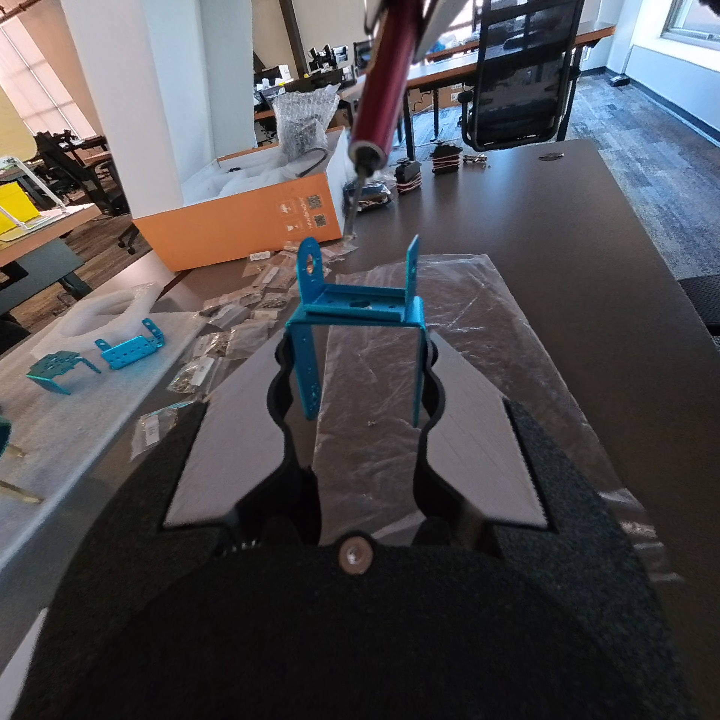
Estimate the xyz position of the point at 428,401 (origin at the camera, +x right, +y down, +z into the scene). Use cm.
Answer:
(2.5, 1.5, 10.9)

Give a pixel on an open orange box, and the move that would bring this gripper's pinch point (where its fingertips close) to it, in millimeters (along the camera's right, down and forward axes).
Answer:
(233, 226), offset (-179, -175, 276)

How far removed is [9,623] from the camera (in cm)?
17.5

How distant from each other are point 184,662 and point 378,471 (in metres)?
0.16

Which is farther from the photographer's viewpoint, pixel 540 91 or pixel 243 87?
pixel 540 91

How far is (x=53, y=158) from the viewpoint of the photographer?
2611 mm

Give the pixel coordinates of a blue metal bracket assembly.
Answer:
(358,308)

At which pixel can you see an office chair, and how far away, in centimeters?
[518,78], 163.4 centimeters

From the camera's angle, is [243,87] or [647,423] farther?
[243,87]

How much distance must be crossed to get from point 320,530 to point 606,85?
19.181 ft

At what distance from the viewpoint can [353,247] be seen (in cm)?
41.3

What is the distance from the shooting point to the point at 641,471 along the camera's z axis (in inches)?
6.40

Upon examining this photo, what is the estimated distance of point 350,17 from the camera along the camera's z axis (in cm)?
419.9

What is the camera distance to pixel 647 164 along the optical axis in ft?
6.85

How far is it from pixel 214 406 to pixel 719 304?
1.623ft

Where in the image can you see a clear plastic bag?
(480, 315)

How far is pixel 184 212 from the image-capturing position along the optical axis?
0.41 metres

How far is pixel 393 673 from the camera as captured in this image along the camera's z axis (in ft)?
0.13

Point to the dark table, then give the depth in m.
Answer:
[545, 253], 0.315 m

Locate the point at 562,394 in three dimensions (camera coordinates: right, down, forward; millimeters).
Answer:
(136, 23, 202)

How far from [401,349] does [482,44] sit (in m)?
2.13
